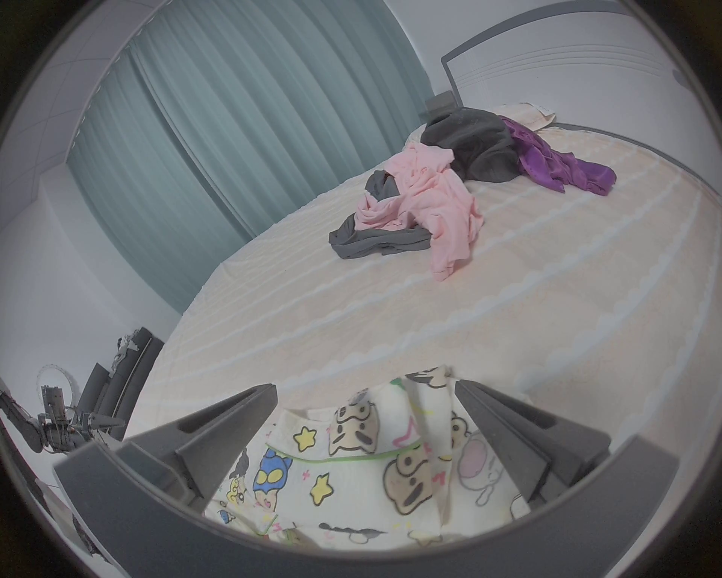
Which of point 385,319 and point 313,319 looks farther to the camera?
point 313,319

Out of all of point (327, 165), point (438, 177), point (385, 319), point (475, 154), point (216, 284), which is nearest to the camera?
point (385, 319)

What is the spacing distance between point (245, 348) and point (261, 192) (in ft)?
4.398

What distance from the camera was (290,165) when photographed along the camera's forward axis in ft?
3.804

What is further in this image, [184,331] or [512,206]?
[184,331]

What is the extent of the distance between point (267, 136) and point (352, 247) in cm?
132.9

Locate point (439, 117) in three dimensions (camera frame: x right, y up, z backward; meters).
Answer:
(0.143, 0.314, -0.267)

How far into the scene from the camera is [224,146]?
99.3 centimetres

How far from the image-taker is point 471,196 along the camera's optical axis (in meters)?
0.222

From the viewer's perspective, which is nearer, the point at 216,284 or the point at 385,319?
the point at 385,319

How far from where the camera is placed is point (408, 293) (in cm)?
22.5

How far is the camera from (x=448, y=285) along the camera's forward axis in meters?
0.206

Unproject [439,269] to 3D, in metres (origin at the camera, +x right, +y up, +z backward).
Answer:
(0.088, 0.022, -0.206)

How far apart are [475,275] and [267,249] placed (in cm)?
74.7

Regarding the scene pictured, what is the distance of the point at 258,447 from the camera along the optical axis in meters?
0.154

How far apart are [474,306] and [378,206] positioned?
231 millimetres

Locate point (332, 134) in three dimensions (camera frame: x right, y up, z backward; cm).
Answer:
(-18.7, 103.0, -107.4)

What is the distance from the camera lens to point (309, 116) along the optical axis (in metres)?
0.982

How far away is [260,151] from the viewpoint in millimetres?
1072

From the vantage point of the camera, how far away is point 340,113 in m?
0.995

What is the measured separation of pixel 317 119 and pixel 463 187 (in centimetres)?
130.8

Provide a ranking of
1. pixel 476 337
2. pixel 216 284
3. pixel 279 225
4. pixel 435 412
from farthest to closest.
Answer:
pixel 279 225 > pixel 216 284 > pixel 476 337 > pixel 435 412

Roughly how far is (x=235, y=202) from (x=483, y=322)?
5.471 ft
